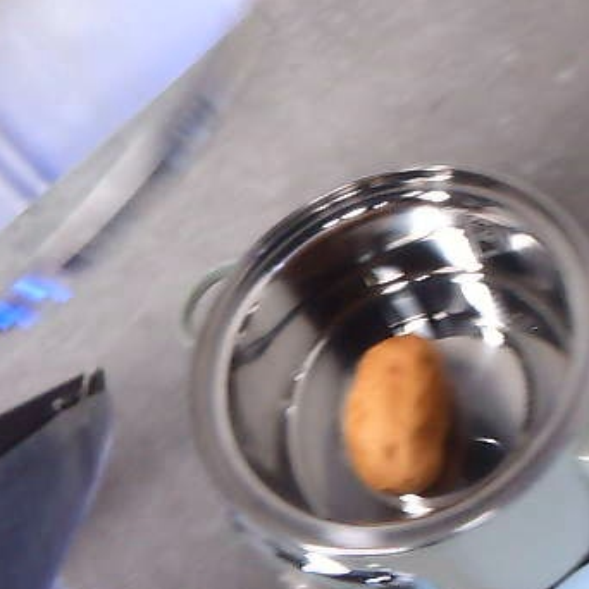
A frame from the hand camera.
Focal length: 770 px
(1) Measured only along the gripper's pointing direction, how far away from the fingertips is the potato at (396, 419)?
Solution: 24.5 centimeters
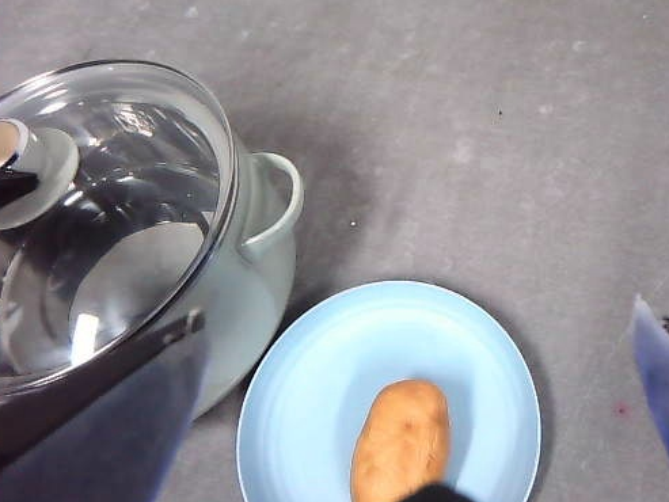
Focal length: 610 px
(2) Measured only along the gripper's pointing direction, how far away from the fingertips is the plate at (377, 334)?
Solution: 27.1 centimeters
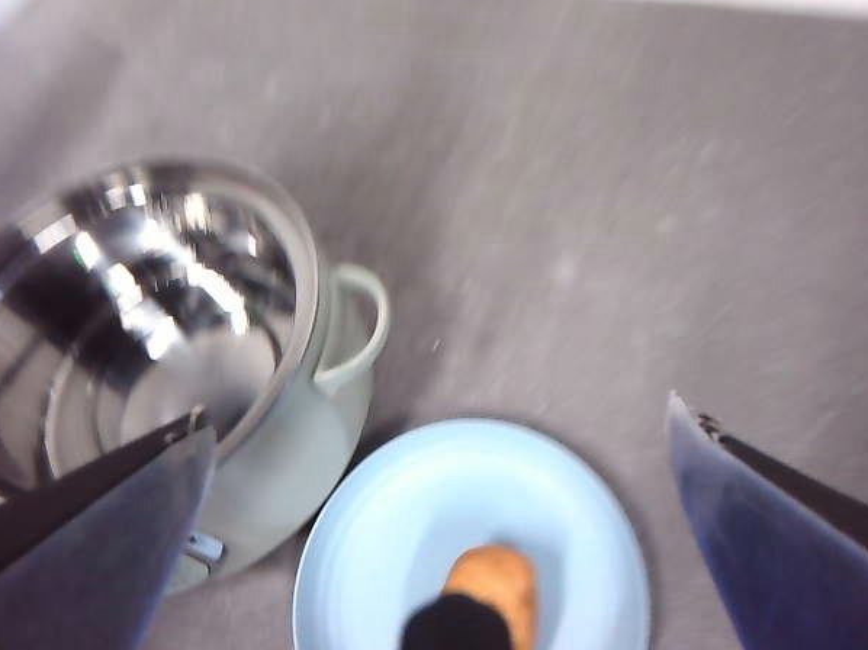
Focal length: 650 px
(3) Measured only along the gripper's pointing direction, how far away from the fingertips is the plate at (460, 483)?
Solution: 23.3 centimeters
